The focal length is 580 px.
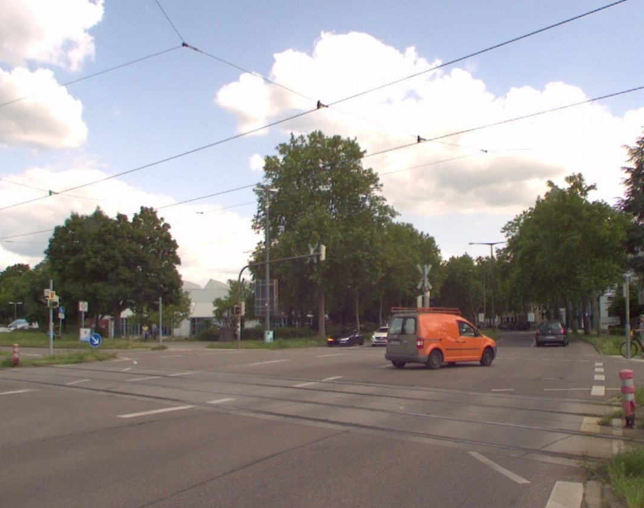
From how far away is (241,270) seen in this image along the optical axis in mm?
37947

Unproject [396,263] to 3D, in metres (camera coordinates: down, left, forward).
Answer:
(1.14, -8.13, 61.89)

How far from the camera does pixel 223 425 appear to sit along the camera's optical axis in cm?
839

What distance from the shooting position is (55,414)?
947cm

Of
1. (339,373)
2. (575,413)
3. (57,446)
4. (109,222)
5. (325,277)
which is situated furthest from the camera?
(109,222)

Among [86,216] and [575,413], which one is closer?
[575,413]

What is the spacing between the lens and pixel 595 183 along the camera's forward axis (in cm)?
4329

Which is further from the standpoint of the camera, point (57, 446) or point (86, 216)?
point (86, 216)

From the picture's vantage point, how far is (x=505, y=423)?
27.8 ft

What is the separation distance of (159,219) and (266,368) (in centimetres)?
4246

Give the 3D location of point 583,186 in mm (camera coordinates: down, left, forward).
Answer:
(-4977, -19882, 43985)

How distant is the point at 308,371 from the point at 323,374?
4.29ft

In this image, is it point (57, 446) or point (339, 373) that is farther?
point (339, 373)

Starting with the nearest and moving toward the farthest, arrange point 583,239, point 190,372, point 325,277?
point 190,372 → point 583,239 → point 325,277

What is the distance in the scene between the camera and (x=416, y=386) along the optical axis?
1362 centimetres

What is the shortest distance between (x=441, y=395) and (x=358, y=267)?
36920 mm

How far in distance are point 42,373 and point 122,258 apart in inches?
1427

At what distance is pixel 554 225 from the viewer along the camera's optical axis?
151 ft

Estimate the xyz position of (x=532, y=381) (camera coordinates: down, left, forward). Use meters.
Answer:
(3.15, -5.27, 14.04)

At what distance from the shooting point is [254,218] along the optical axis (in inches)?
2141

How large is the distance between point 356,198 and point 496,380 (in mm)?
35347

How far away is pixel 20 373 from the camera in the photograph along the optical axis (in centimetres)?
1912

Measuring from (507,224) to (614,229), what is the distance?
26.8 metres
